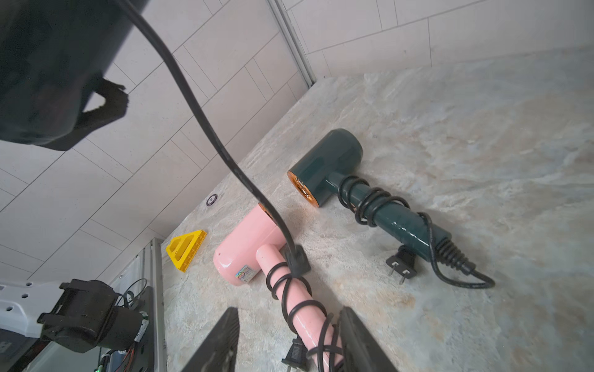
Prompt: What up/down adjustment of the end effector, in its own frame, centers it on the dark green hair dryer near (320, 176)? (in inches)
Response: It's 1.2 inches down in the gripper's frame.

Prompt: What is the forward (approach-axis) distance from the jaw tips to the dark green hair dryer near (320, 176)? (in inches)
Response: About 9.4 inches along the axis.

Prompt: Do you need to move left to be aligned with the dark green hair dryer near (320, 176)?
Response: No.

